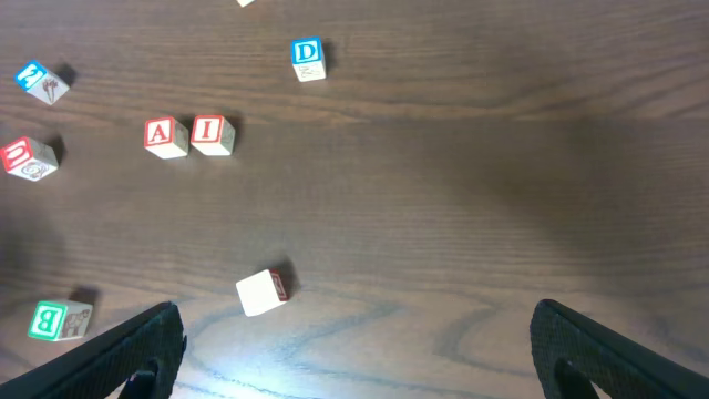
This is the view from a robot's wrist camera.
Teleop here — fingers closer to the red-faced cube located at (213, 131) or the block located at (30, 162)?
Measured against the red-faced cube located at (213, 131) and the block located at (30, 162), the gripper tips sit closer to the red-faced cube.
